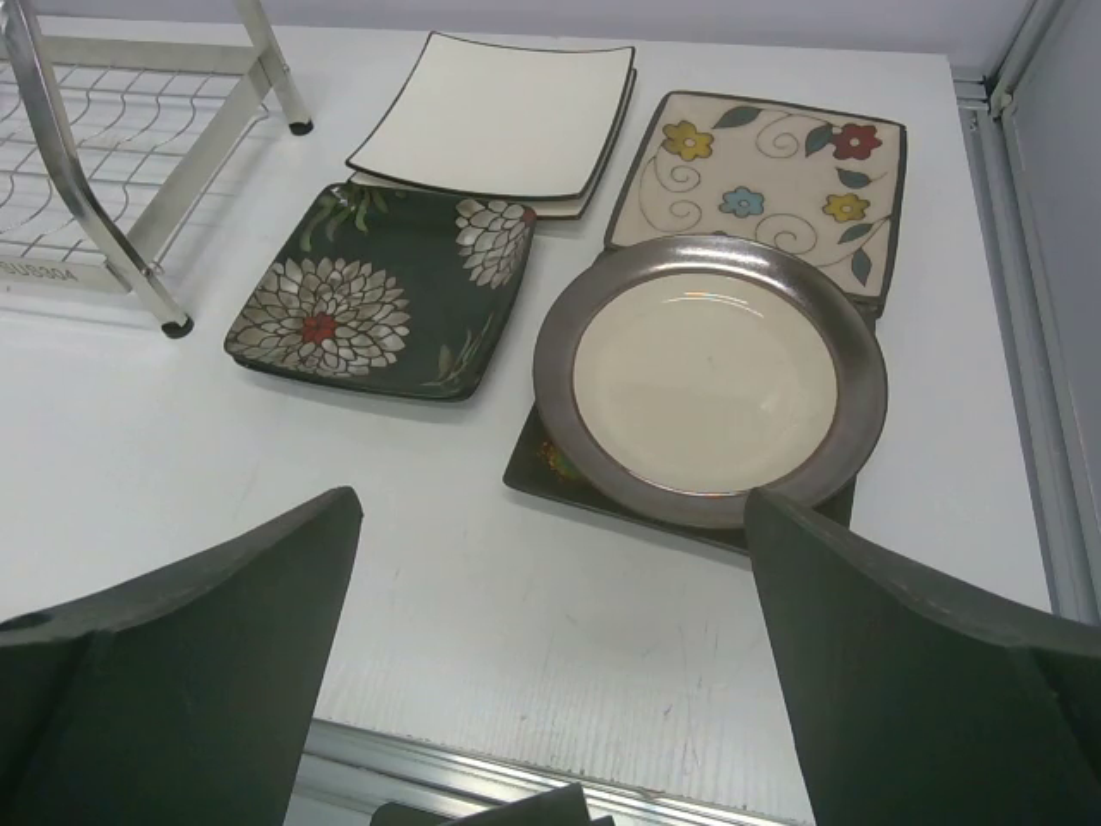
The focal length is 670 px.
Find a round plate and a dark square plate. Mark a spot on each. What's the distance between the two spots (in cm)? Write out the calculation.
Round plate: pixel (709, 370), depth ≈ 45.4 cm
Dark square plate: pixel (541, 472), depth ≈ 42.6 cm
Gap across the image ≈ 13.1 cm
Depth gap = 45.4 - 42.6 = 2.8 cm
Total distance = √(gap across the image² + depth gap²) = √(13.1² + 2.8²) = 13.4 cm
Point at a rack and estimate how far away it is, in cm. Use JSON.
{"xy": [131, 121], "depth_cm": 69.9}
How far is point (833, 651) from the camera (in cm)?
10.3
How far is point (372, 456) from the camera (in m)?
0.465
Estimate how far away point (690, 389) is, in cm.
44.8
